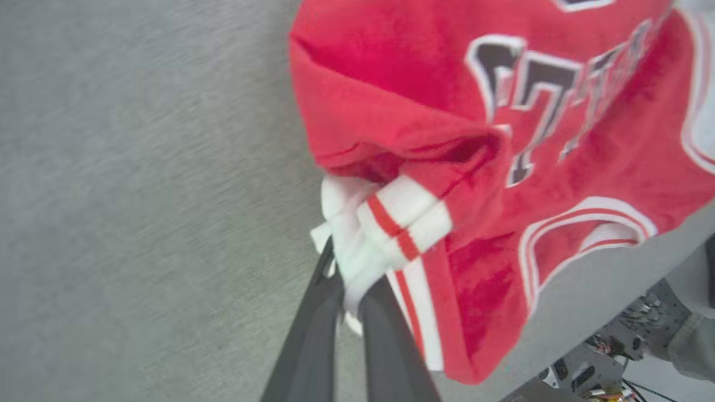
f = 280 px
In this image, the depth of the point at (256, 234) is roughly 16 cm.
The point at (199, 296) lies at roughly 15 cm from the camera.
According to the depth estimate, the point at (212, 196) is 15 cm from the camera.
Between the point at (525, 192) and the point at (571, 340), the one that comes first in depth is the point at (525, 192).
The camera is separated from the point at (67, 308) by 13 cm.
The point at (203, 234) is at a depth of 15 cm.
